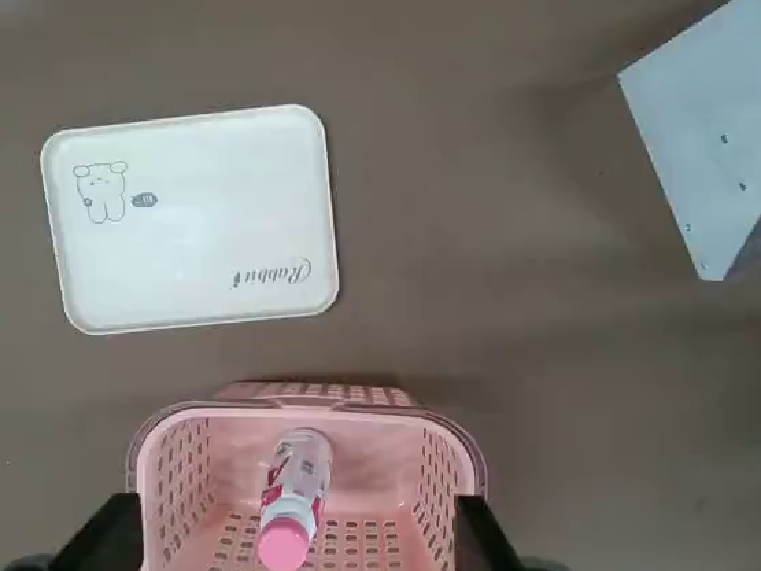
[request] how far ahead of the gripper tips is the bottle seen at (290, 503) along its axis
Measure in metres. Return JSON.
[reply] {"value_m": 0.269}
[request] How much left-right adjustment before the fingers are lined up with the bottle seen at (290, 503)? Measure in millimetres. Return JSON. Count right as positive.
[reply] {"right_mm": -30}
